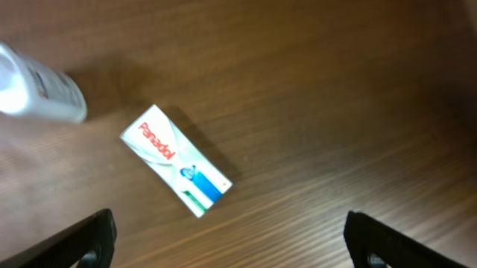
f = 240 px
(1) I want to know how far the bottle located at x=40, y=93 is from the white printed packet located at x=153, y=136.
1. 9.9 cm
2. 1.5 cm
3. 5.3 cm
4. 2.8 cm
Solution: 1.
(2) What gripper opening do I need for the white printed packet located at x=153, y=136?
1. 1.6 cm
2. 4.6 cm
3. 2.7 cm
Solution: 2.
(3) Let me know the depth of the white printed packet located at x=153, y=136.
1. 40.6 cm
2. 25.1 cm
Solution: 2.
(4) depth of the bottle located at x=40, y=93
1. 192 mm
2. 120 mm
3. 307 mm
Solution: 1.
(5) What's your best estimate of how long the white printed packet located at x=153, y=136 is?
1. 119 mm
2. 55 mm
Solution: 1.
